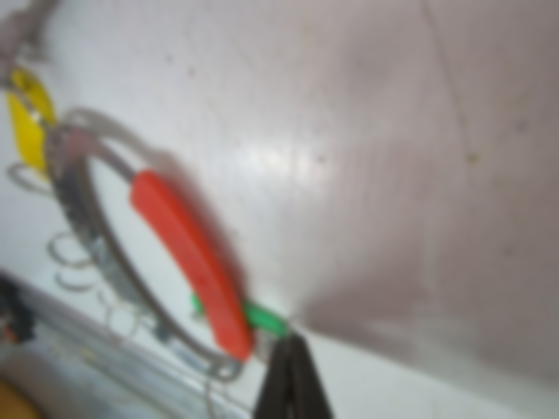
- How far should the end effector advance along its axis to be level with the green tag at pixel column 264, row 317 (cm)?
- 1.5cm
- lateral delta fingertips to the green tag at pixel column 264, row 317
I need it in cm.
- 0.7cm left
